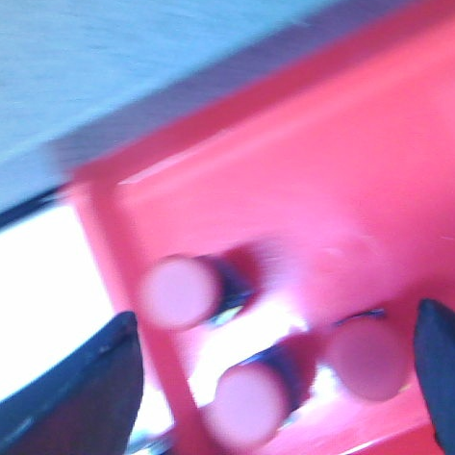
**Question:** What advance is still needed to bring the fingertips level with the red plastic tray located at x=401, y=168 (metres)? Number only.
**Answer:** 0.194

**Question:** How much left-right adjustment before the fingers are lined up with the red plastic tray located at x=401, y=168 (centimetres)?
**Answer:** 7.7 right

